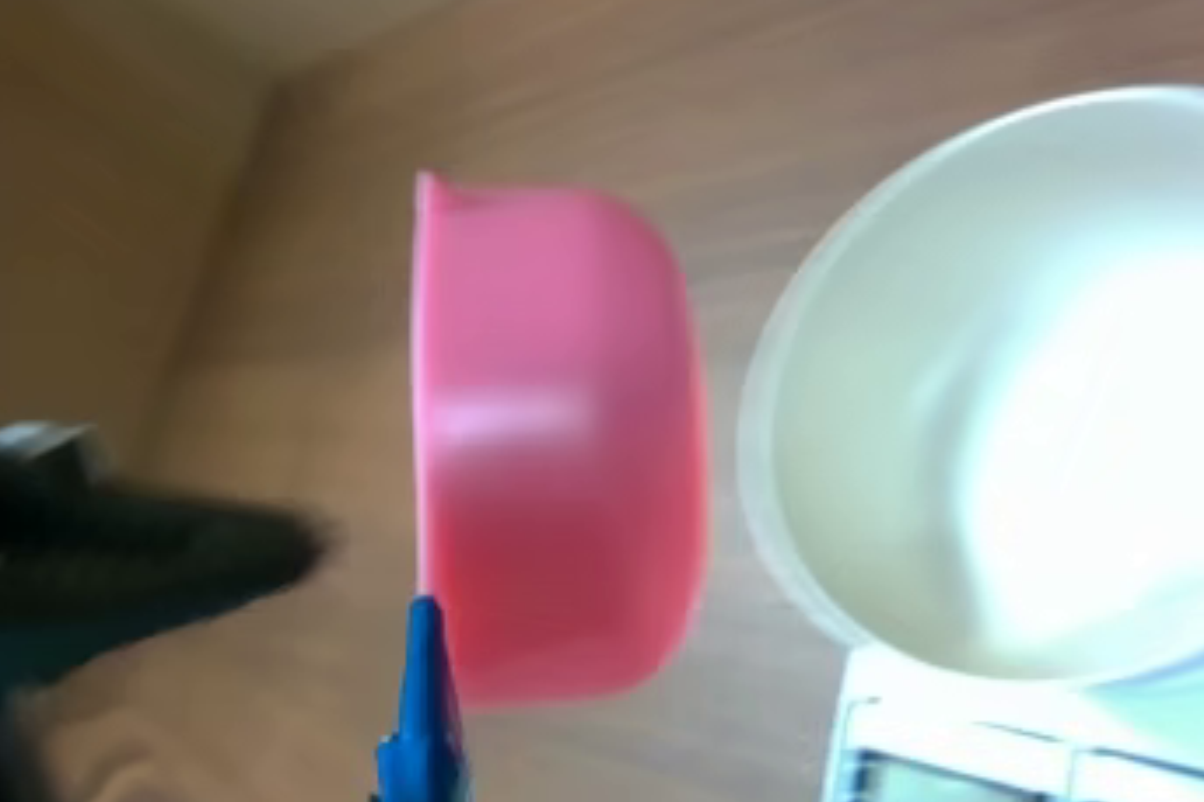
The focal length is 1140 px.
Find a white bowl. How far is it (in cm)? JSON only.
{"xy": [1104, 365], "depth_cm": 34.6}
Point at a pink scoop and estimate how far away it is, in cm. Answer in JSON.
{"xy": [558, 369], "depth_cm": 13.2}
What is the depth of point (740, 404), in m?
0.50
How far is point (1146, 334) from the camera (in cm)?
33.9
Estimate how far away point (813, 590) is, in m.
0.33
